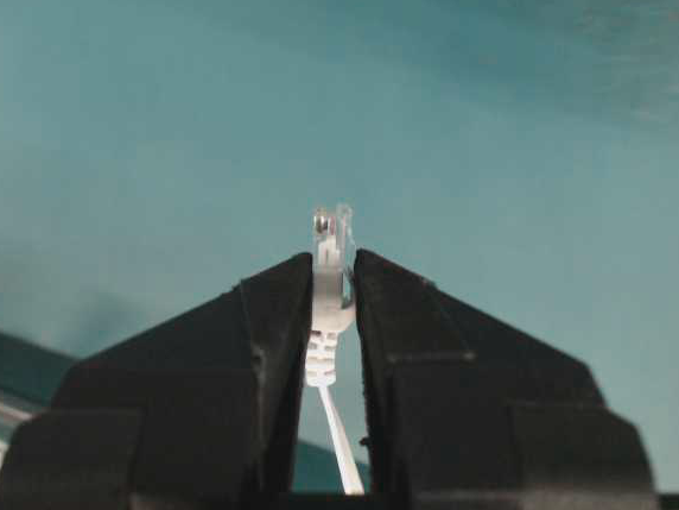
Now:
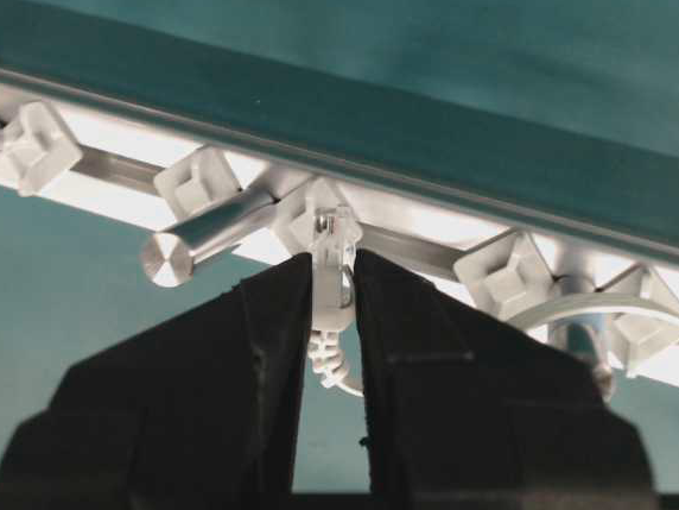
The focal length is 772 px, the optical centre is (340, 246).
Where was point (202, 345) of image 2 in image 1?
on the gripper
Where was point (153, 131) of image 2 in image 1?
hidden
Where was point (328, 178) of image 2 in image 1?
out of view
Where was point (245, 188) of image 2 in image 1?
out of view
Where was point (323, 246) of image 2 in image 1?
moved
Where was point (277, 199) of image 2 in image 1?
out of view
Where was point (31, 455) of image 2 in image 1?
on the gripper
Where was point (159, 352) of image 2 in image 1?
on the gripper
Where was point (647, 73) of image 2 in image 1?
hidden
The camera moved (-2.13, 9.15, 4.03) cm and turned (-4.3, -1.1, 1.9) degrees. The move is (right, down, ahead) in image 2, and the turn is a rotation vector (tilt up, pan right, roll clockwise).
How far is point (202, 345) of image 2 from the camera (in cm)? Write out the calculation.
Match in image 1: it moves with the camera, so can't triangulate
Estimated depth ≈ 9.4 cm
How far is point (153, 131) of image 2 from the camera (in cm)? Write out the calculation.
Match in image 1: hidden, so can't triangulate
Estimated depth ≈ 20.8 cm
